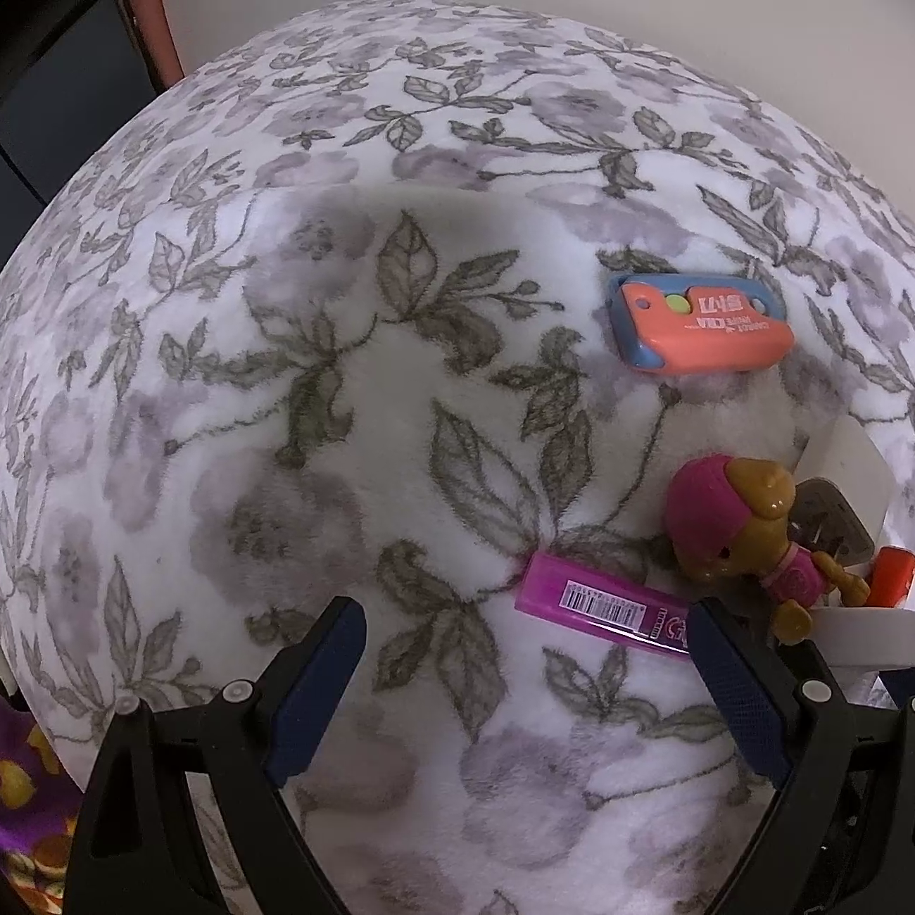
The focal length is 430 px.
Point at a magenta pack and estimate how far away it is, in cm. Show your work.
Position in the image: (562, 592)
Opposite edges: (599, 636), (618, 578)
Size in pixels = sqrt((618 - 599)^2 + (636 - 578)^2) = 61 px
Physical size ≈ 1.9 cm
Distance from the camera = focal length * physical size / size in pixels = 430 * 1.9 / 61 = 13.4 cm
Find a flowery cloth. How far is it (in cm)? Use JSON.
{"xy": [300, 348], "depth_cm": 14.3}
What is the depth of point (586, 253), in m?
0.158
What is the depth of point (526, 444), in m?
0.143
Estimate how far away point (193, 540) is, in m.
0.126
